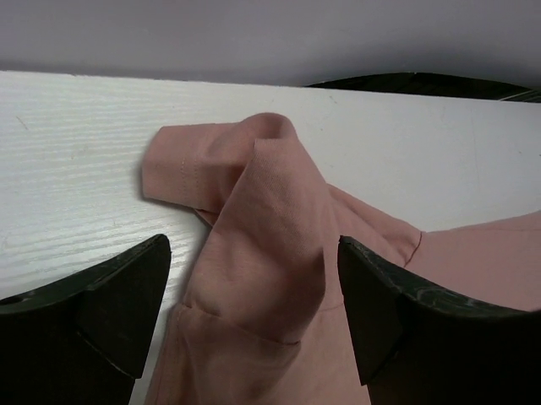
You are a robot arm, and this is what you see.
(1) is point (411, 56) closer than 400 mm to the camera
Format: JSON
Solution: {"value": true}
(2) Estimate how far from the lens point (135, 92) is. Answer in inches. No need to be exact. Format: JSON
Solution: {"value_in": 7}
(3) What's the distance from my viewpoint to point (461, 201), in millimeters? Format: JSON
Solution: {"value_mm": 298}
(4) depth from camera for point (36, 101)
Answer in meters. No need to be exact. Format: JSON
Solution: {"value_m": 0.15}
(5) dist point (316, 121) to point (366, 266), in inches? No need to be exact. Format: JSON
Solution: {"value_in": 6}
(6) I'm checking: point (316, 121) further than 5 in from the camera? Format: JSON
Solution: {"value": true}
